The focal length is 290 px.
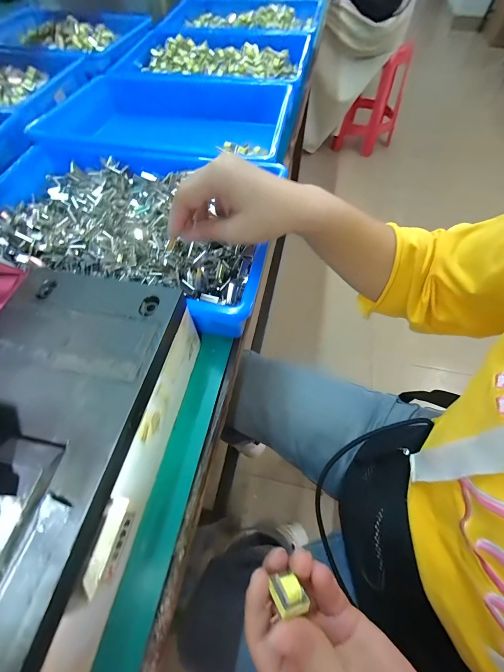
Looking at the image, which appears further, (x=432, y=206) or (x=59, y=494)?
(x=432, y=206)

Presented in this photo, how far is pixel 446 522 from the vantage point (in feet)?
0.755

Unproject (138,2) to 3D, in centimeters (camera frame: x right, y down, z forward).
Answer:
(-31.7, -92.9, 80.7)

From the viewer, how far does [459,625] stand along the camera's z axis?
0.202 metres

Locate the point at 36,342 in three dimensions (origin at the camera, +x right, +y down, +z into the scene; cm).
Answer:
(-15.7, 0.5, 20.7)

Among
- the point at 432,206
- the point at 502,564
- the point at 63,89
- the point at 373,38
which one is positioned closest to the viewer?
the point at 502,564

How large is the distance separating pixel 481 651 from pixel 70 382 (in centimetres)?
32.2

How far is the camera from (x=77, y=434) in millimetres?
172

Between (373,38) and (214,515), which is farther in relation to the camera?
(373,38)

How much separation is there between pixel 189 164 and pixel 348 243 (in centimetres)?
25.6

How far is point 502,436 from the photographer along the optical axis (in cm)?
18.2

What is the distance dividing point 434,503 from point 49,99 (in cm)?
84.5

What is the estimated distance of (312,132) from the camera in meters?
1.637

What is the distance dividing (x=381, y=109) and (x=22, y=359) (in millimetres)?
2348

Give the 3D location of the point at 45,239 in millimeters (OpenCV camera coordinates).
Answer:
(-248, -116, 342)

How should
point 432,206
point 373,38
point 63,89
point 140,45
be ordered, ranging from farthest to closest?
point 432,206 → point 373,38 → point 140,45 → point 63,89

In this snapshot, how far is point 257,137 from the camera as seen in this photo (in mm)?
558

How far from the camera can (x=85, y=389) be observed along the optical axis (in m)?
0.187

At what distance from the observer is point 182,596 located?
15.98 inches

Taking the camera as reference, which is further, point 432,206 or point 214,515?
point 432,206

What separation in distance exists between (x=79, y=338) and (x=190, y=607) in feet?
1.385

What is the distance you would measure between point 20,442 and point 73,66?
75.2cm

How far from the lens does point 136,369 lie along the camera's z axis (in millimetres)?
193
